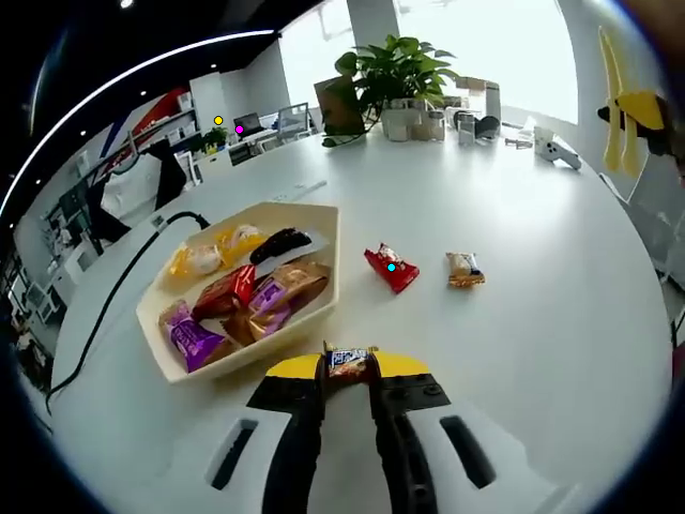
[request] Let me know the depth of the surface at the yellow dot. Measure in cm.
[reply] 334.4 cm
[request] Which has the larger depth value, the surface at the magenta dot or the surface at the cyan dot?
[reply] the surface at the magenta dot
